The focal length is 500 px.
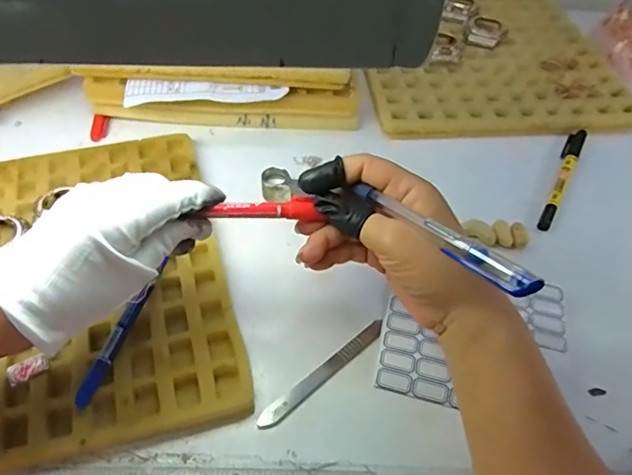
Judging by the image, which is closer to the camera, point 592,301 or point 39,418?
point 39,418

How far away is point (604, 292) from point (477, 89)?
0.234 meters

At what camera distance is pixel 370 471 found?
0.303m

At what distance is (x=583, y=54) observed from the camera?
1.921ft

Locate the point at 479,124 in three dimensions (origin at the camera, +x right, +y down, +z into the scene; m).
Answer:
(0.155, -0.108, 0.502)

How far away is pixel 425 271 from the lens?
27.6 cm

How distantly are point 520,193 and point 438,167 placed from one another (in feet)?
0.237

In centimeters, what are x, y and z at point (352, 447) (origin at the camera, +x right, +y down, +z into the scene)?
(2.2, 13.0, 31.2)

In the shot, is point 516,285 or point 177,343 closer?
point 516,285

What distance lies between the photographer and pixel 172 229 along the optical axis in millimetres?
275

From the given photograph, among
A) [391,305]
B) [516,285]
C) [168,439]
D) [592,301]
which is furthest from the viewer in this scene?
[592,301]

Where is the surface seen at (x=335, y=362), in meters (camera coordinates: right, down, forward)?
(0.012, 0.085, 0.343)

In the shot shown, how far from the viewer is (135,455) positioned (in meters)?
0.293

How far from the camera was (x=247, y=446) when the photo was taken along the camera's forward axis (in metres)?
0.304

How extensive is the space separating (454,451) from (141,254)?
0.221 metres

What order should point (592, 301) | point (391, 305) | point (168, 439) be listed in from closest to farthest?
point (168, 439) < point (391, 305) < point (592, 301)

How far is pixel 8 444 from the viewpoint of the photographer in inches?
10.78

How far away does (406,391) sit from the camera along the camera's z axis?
0.334 m

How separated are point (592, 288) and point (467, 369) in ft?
0.613

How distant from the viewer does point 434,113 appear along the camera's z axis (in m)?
0.503

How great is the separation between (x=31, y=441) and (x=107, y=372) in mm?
56

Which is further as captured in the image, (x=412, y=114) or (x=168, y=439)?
(x=412, y=114)

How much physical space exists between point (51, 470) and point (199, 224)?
0.170 m
